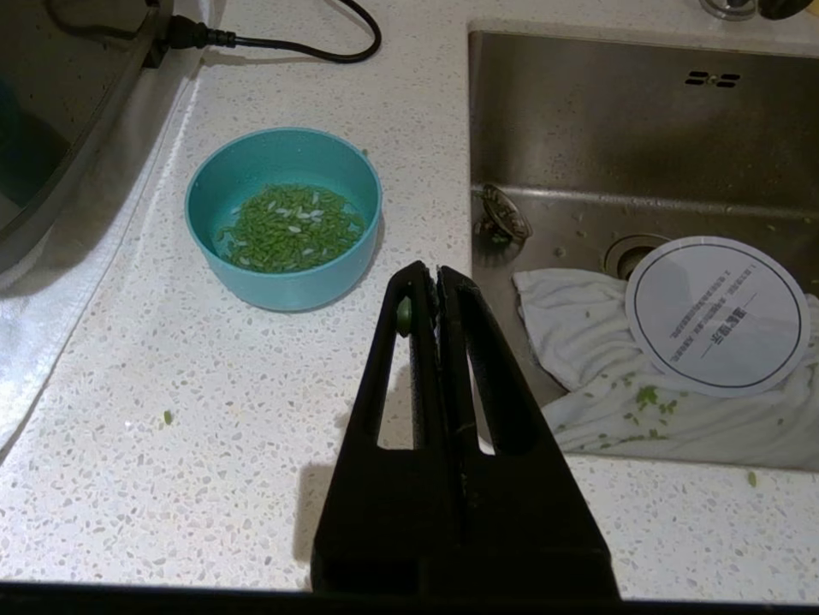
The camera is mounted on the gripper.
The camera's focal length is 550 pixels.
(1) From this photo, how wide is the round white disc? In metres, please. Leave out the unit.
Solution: 0.182
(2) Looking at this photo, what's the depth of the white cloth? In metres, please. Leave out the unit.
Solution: 0.537
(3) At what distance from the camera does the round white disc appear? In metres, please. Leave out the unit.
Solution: 0.568
